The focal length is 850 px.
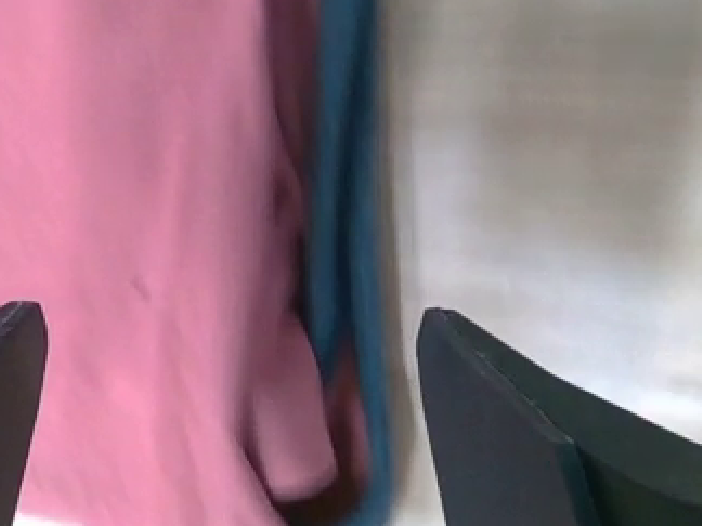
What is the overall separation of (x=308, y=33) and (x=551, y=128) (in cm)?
5.1

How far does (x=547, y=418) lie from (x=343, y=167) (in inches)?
3.52

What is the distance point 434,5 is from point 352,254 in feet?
0.179

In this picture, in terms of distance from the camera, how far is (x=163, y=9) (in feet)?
0.550

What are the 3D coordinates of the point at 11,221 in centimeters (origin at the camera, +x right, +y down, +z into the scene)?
(-8.5, -1.0, 20.5)

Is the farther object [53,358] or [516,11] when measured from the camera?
[53,358]

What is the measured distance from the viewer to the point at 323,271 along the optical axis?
0.183 metres

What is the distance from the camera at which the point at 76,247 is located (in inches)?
7.83

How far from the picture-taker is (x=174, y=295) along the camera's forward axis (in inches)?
7.36

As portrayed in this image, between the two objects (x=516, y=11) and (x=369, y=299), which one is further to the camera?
(x=369, y=299)

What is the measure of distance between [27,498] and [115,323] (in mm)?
74

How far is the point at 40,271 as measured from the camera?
8.12 inches

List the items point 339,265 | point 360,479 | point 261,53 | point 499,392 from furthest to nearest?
point 360,479 > point 339,265 > point 261,53 > point 499,392

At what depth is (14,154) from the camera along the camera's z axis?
0.647 ft

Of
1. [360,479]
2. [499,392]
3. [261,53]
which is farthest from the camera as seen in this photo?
[360,479]

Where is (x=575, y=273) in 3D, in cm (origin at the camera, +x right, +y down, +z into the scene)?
(4.5, 0.2, 17.9)

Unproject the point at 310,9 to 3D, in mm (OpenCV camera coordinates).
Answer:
(-8, -49, 164)

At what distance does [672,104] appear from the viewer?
160mm

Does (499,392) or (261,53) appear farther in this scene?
(261,53)

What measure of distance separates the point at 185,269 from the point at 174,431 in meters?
0.042

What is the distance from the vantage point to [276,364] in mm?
189

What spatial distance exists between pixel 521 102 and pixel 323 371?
0.073 metres

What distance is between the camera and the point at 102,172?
18.8 centimetres
